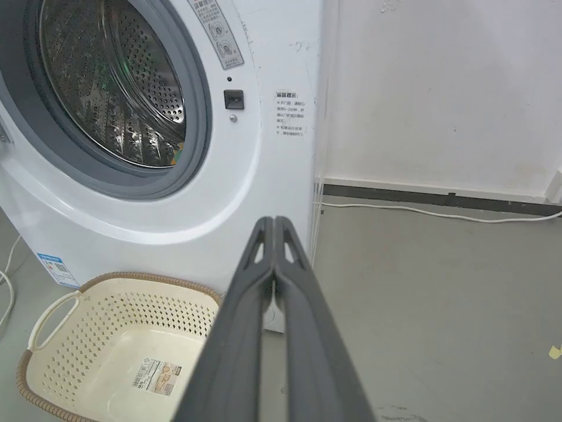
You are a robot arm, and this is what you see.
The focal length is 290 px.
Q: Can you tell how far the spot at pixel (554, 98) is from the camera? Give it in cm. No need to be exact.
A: 70
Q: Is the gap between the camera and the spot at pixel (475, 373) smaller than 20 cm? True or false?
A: False
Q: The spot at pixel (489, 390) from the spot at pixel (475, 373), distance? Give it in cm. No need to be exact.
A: 3
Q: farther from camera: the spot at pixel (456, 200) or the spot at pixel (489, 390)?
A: spot at pixel (456, 200)
